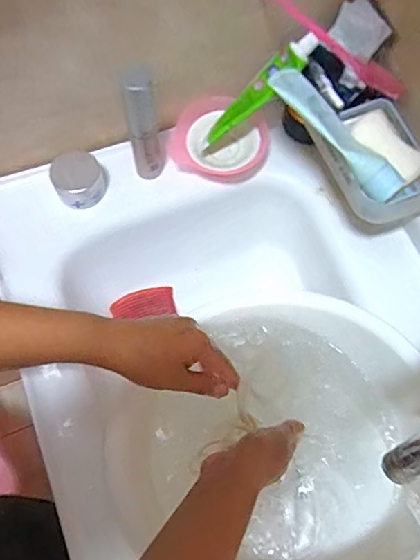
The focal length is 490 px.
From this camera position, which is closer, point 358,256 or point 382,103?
point 382,103

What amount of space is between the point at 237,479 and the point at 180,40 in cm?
44.6

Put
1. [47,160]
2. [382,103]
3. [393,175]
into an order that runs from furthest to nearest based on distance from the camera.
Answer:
[47,160] → [382,103] → [393,175]

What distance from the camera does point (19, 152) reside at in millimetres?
587

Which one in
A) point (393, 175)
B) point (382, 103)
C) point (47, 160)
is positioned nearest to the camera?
point (393, 175)

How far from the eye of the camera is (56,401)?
0.514 metres

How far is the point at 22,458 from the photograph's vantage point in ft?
4.075

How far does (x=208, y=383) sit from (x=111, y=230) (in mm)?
255

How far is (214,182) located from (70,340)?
1.029ft

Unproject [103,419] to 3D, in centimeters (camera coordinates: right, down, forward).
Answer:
(-11.5, 15.0, 52.5)

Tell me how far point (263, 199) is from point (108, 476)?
0.382 meters

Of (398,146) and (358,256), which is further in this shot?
(358,256)

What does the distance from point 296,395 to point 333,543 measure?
6.42 inches

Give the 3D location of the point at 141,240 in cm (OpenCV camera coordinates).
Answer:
(-8.8, -5.0, 63.1)

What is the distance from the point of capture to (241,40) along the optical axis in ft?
1.834

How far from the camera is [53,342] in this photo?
15.00 inches

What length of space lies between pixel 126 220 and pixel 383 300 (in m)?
0.345

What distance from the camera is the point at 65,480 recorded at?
1.600 feet

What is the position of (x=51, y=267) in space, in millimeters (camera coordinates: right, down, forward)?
(-194, -15, 603)

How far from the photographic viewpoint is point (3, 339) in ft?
1.199

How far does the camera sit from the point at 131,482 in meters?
0.510

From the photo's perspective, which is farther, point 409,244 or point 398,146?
point 409,244

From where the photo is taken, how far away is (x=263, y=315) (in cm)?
60.2
